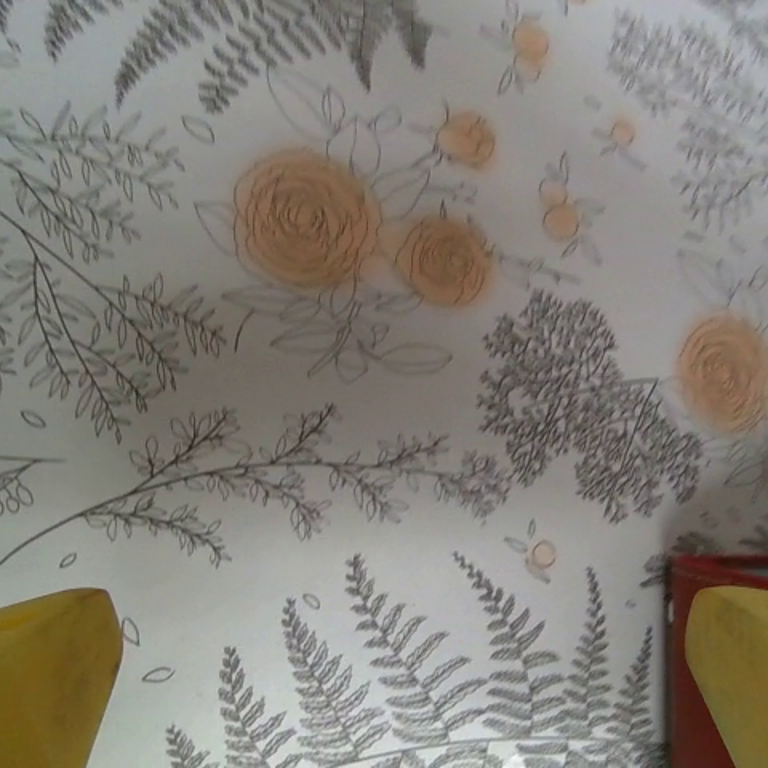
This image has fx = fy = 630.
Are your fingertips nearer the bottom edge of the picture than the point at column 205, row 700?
No
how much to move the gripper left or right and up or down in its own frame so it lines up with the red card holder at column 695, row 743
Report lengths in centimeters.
Right: 8 cm, down: 10 cm
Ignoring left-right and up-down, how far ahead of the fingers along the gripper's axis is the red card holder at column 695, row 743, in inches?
2 in
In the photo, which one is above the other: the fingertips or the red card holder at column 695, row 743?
The fingertips
